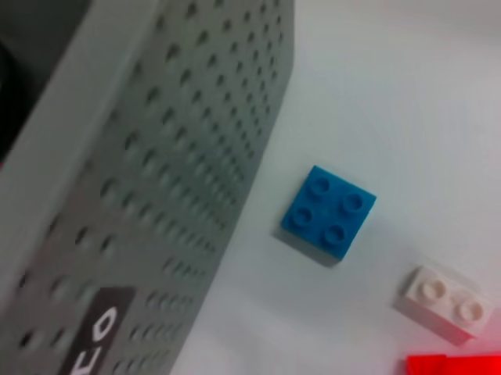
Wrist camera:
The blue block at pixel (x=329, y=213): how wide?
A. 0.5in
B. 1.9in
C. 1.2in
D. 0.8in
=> C
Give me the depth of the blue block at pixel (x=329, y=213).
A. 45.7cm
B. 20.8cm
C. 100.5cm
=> B
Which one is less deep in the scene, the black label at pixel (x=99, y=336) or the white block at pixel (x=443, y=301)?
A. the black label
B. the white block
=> A
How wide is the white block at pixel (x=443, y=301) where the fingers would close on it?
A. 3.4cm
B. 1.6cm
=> B
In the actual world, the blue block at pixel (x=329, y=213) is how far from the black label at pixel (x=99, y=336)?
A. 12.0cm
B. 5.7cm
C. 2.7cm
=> A
